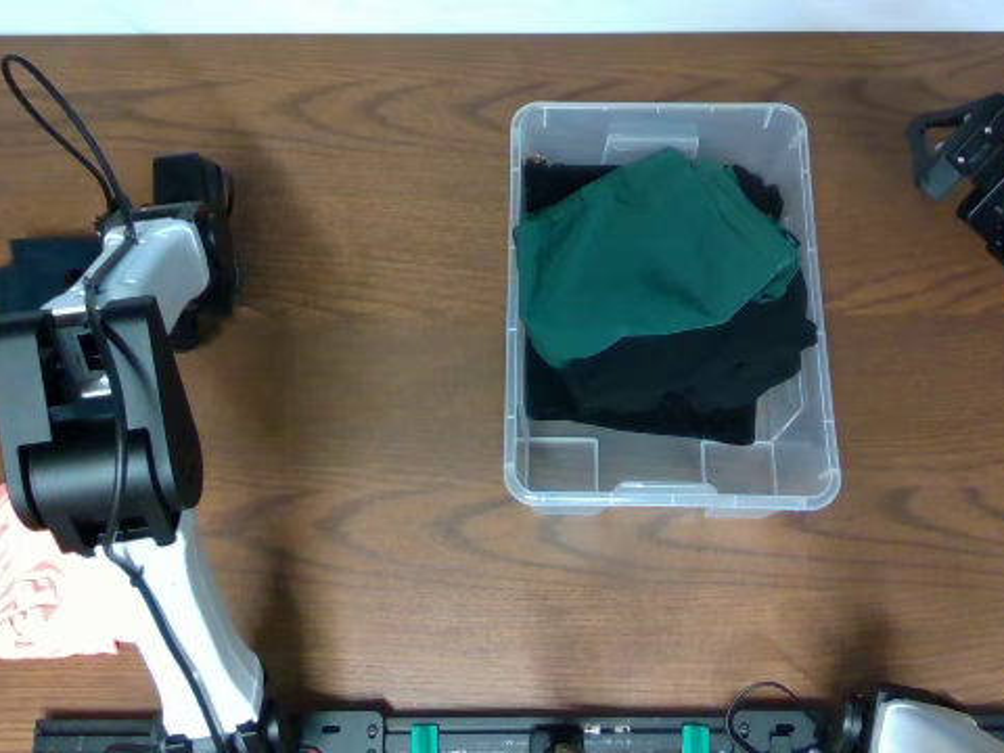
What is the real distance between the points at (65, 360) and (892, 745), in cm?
59.4
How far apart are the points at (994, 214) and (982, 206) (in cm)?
1.1
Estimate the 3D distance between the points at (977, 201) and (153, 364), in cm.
47.7
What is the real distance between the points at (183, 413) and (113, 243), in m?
0.179
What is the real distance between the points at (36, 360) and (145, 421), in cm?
6.9
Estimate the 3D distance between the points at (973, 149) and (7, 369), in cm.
56.1
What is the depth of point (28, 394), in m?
0.530
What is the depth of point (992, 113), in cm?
54.4
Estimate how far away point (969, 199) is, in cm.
55.4
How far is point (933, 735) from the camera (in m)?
0.606
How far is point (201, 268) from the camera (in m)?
0.715
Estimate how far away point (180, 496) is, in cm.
54.4
